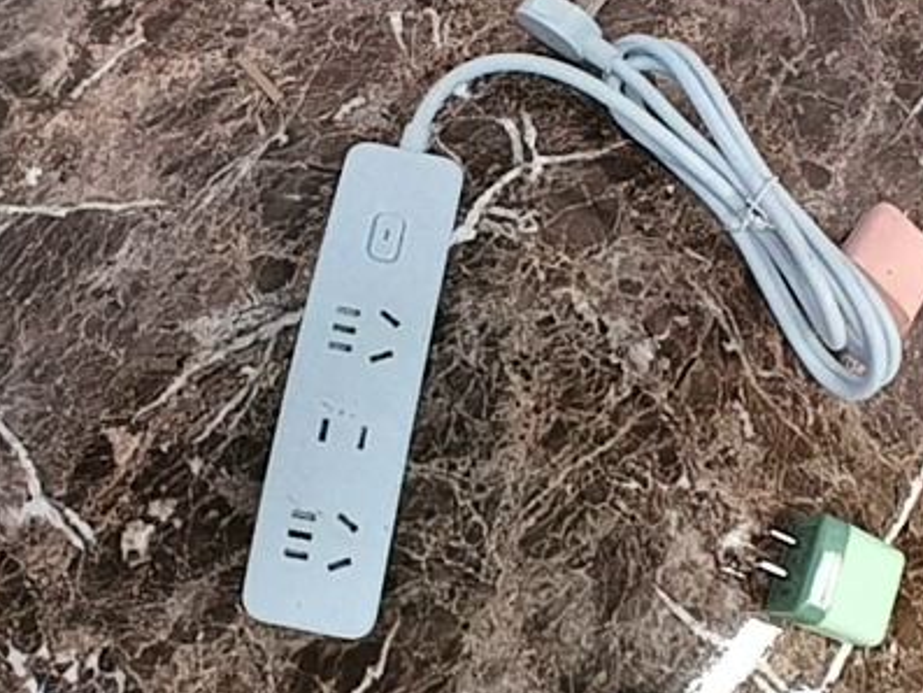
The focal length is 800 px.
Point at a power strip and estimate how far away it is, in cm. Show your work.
Location: (340, 449)
Edge pixels: (290, 377), (417, 402)
Size in pixels = √((417 - 290)² + (402 - 377)²) = 129 px
Actual size ≈ 4.3 cm
Depth = focal length · actual size / size in pixels = 800 · 4.3 / 129 = 26.7 cm
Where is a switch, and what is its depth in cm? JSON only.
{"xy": [387, 236], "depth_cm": 27.0}
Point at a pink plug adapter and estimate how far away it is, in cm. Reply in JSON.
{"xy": [886, 243], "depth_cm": 29.8}
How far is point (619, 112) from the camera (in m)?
0.279
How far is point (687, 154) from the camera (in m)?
0.281
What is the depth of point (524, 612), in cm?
28.4
